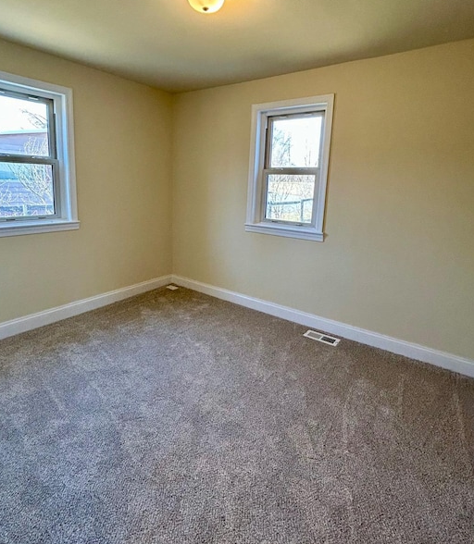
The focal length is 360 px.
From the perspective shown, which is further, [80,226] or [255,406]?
[80,226]

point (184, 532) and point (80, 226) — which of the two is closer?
point (184, 532)

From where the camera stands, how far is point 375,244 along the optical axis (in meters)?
3.26

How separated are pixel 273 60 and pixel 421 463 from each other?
3.15m

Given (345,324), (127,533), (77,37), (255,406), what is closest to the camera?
(127,533)

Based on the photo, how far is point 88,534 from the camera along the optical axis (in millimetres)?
1383

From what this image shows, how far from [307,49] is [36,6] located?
1889mm

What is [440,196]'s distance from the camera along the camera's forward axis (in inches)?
114

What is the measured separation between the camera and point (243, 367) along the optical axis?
2.81 m

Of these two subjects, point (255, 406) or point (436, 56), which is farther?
point (436, 56)

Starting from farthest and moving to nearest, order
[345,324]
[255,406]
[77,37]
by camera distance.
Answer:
[345,324], [77,37], [255,406]

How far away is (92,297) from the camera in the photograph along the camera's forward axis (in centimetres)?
387

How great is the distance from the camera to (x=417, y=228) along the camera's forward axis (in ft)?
9.93

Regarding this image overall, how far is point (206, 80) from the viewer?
3853 millimetres

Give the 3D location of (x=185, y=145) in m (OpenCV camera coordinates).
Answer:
(-0.63, -1.51, 4.46)

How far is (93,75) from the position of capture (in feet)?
11.6

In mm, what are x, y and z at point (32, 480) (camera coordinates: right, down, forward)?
(-975, 997, 1627)

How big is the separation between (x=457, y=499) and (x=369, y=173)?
244 cm

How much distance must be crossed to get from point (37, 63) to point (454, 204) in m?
3.53

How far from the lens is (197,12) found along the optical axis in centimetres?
234

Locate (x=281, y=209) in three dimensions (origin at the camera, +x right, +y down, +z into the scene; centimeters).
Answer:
(46, -64, 388)

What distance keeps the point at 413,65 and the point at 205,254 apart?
2692 millimetres

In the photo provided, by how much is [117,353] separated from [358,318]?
219cm
